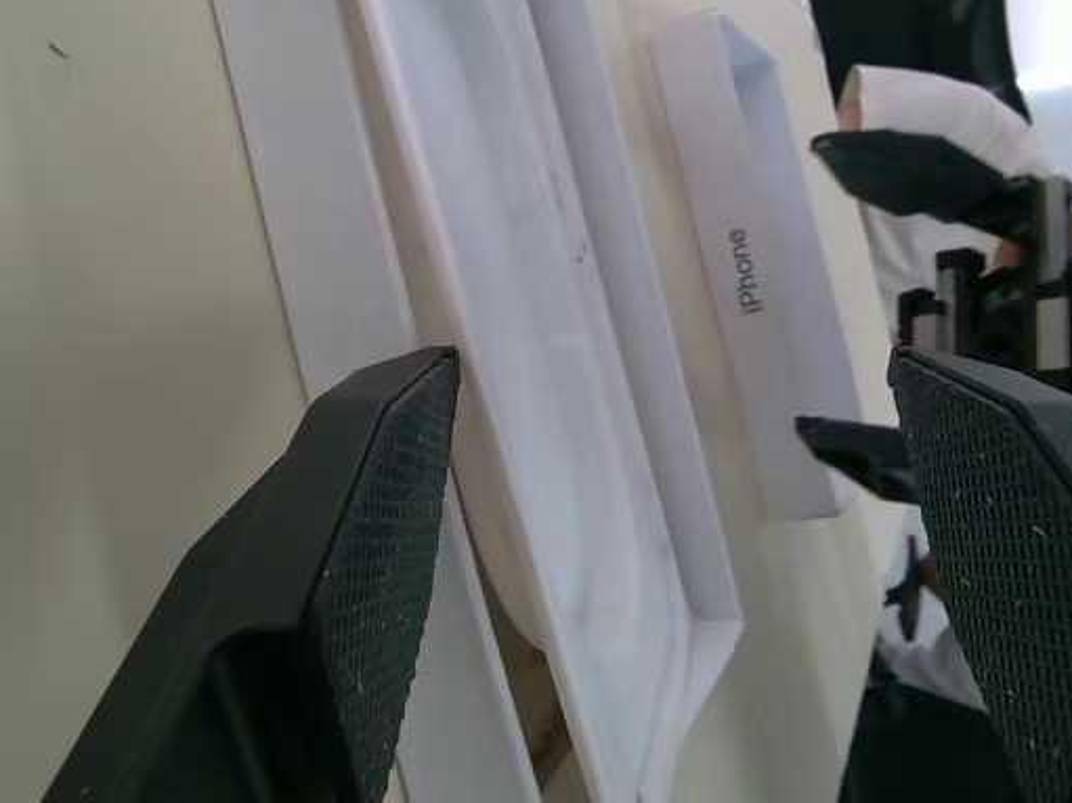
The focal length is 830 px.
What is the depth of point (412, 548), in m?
0.086
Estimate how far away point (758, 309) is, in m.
0.325
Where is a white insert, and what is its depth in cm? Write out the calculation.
Location: (741, 152)
Edges: (709, 14), (827, 514)
Apparent size = √((827 − 709)² + (514 − 14)²) = 514 px
Real size ≈ 20.3 cm
Depth = focal length × real size / apparent size = 830 × 20.3 / 514 = 32.8 cm
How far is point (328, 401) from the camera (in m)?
0.085
